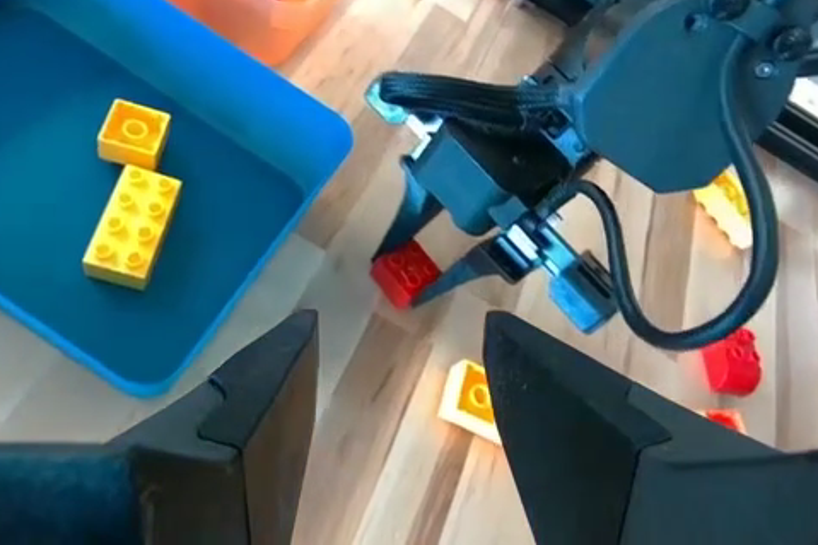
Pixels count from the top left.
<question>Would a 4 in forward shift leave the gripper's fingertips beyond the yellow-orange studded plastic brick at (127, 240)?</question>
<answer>No.</answer>
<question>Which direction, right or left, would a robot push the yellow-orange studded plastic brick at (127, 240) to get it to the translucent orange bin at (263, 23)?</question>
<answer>right</answer>
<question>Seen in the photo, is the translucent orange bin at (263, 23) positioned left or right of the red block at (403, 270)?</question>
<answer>left</answer>
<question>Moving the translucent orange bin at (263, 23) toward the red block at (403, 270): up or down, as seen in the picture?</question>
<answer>down</answer>
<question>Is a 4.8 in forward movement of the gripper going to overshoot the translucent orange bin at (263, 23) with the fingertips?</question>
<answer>No.</answer>
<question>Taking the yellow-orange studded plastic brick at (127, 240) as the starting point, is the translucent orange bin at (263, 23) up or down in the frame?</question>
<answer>up</answer>
